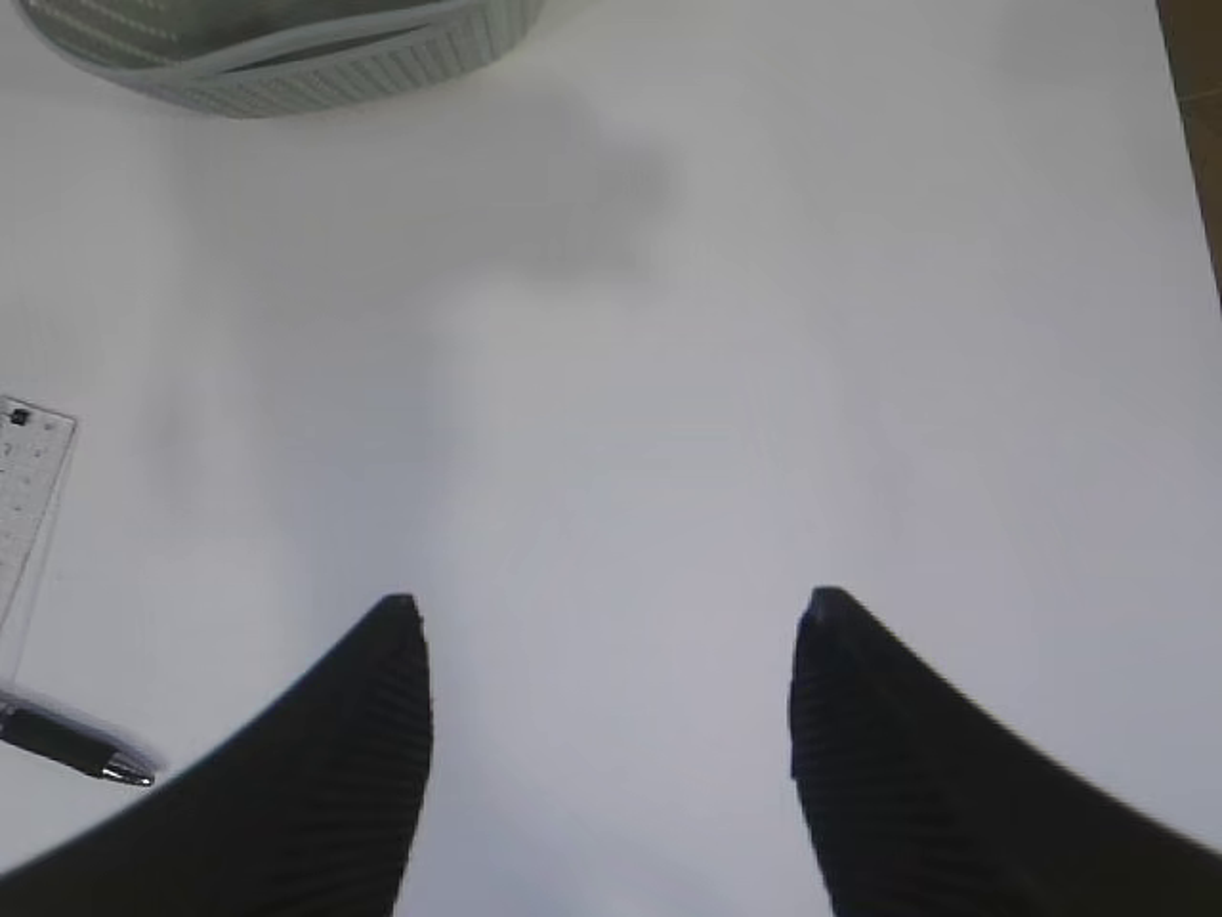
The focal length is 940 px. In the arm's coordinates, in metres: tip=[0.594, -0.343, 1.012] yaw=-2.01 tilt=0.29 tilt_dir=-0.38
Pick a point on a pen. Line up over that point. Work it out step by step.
Pen: at (31, 730)
Where the gripper would land: (604, 413)
Error right in the image ≈ -0.202 m
Error up in the image ≈ -0.109 m
Image right, in the arm's axes = (cos(yaw), sin(yaw)) = (cos(-2.01), sin(-2.01)) = (-0.425, -0.905)
Image up, in the arm's axes = (-sin(yaw), cos(yaw)) = (0.905, -0.425)
Move = error right · image right + error up · image up = -0.202 · (-0.425, -0.905) + (-0.109) · (0.905, -0.425) = (-0.013, 0.229) m
New position = tip + move = (0.594, -0.343) + (-0.013, 0.229) = (0.581, -0.114) m
Distance to move = √((-0.013)² + 0.229²) = 0.229 m
Lined up before the move (within 0.02 m)? 0.229 ≥ 0.02, so no
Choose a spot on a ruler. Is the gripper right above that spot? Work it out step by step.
Ruler: at (35, 434)
Where the gripper would land: (604, 413)
Error right in the image ≈ -0.201 m
Error up in the image ≈ -0.006 m
Image right, in the arm's axes = (cos(yaw), sin(yaw)) = (cos(-2.01), sin(-2.01)) = (-0.425, -0.905)
Image up, in the arm's axes = (-sin(yaw), cos(yaw)) = (0.905, -0.425)
Move = error right · image right + error up · image up = -0.201 · (-0.425, -0.905) + (-0.006) · (0.905, -0.425) = (0.080, 0.184) m
New position = tip + move = (0.594, -0.343) + (0.080, 0.184) = (0.674, -0.159) m
Distance to move = √(0.080² + 0.184²) = 0.201 m
Lined up (within 0.02 m)? 0.201 ≥ 0.02, so no
